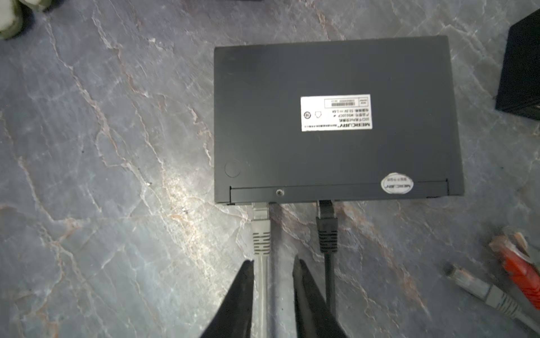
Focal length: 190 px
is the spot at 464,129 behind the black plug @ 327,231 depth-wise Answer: Yes
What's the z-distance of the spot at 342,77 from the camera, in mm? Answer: 126 mm
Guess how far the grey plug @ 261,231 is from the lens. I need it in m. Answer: 0.126 m
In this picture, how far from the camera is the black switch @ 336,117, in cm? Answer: 12.4 cm
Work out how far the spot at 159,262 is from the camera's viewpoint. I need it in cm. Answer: 14.3 cm
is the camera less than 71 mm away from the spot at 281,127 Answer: No
